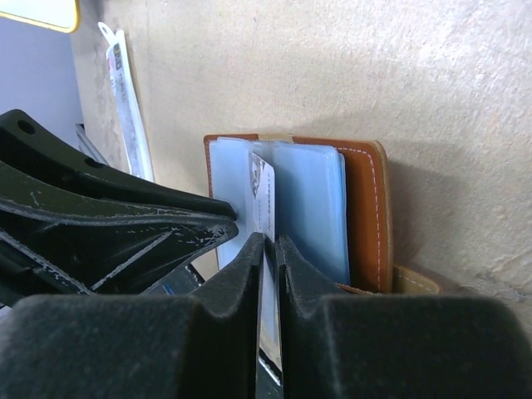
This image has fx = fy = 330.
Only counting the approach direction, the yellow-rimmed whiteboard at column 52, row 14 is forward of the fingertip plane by 12 in.
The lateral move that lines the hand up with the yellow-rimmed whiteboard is 10 in left.
